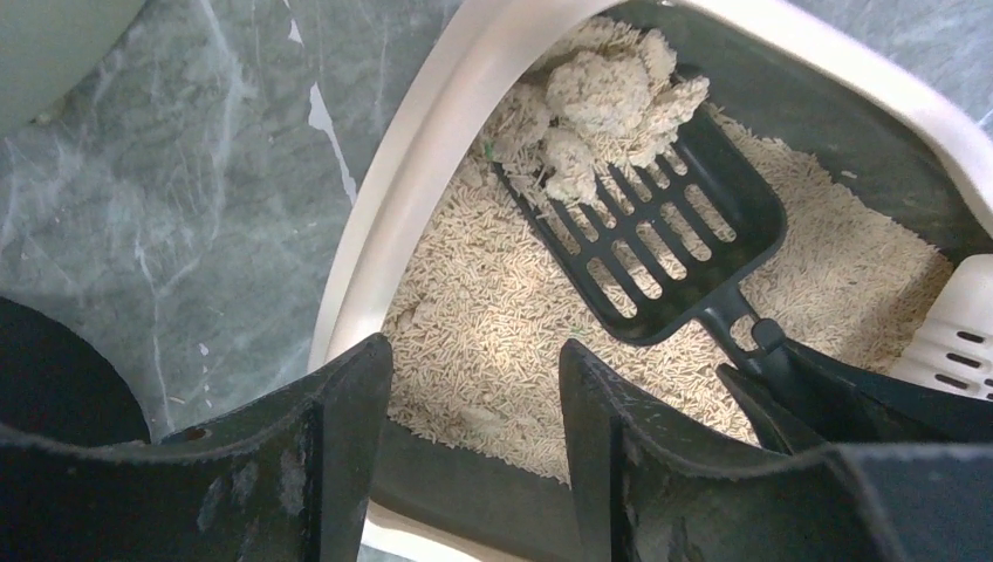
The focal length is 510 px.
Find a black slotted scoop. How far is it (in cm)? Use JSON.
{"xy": [597, 245], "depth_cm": 25.2}
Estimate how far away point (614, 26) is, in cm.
20.8
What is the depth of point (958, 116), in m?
0.174
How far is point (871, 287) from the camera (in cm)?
29.9
